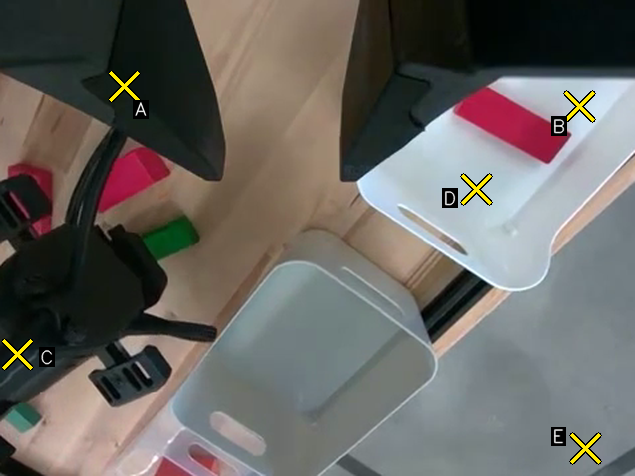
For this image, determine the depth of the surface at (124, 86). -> 6.3cm
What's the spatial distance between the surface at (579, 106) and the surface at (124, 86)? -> 31.9cm
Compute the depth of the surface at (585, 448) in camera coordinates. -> 147.9cm
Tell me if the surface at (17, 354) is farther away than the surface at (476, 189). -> No
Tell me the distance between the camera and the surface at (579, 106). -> 29.4cm
